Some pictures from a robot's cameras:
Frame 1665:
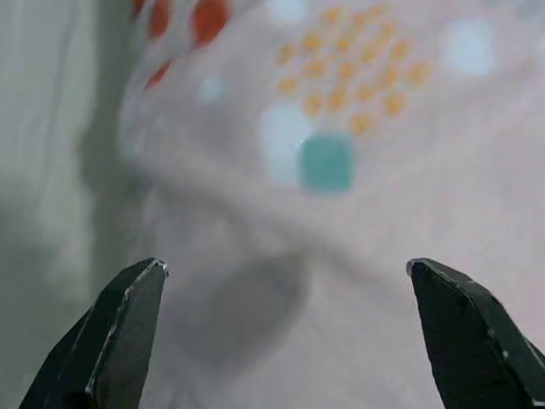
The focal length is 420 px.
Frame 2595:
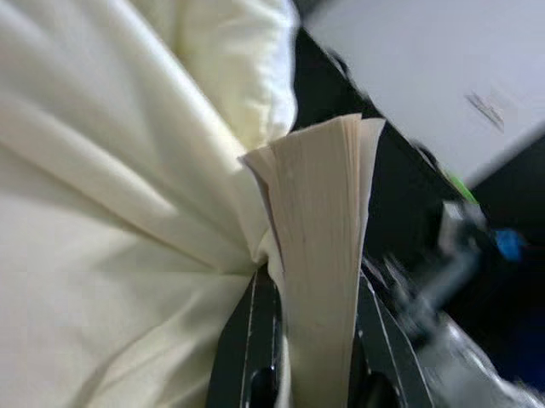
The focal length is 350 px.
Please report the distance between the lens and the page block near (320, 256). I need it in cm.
Approx. 7.4 cm
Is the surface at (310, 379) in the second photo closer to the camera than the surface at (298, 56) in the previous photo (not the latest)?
Yes
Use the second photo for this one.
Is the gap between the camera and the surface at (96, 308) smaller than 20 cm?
Yes
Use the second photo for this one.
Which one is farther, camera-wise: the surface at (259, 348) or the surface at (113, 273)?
The surface at (113, 273)
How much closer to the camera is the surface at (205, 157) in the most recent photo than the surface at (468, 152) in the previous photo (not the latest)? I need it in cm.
5.6 cm
